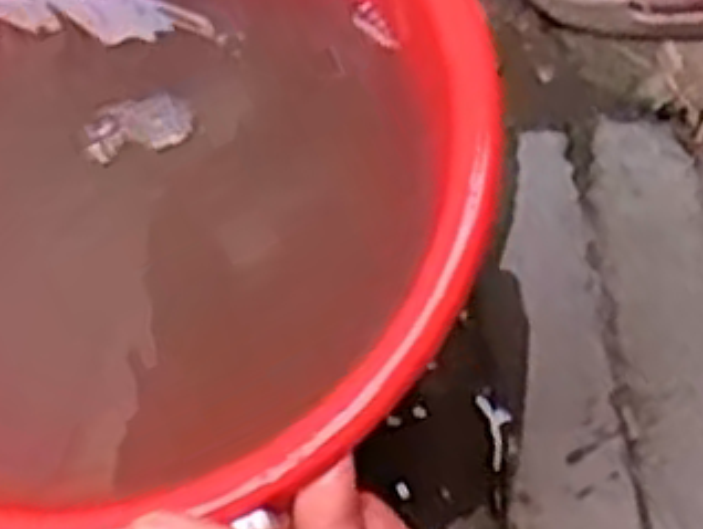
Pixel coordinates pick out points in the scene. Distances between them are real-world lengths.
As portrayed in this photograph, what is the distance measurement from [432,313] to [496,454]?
19.7 centimetres

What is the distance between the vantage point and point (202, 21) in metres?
0.40

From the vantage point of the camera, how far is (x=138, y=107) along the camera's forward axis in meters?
0.39

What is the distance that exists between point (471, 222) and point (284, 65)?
7.5cm

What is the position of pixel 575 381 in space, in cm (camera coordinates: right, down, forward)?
(8.5, 4.4, 54.3)

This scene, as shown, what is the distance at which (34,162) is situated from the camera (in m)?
0.39

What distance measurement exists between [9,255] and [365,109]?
0.11 metres

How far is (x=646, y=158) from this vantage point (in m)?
0.59

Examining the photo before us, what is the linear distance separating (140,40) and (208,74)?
0.02 m

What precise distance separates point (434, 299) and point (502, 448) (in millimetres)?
198

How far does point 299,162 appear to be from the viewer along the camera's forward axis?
0.38m

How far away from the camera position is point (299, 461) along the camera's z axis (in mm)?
332

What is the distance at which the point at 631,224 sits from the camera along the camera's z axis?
1.882ft

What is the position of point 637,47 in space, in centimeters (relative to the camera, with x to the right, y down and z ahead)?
(12.4, -9.4, 60.6)

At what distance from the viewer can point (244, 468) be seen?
1.104 feet

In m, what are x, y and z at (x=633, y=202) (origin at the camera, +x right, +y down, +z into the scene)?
(0.115, -0.025, 0.577)

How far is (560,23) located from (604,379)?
159mm

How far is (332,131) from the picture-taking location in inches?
15.02
